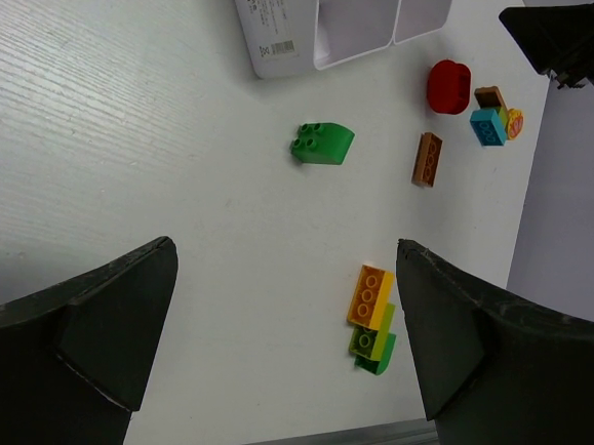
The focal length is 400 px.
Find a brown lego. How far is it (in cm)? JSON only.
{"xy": [431, 145], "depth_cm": 50.2}
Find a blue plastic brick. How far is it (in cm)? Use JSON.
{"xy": [487, 126], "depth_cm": 58.5}
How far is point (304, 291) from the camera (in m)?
0.40
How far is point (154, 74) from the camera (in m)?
0.28
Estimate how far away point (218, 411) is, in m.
0.34
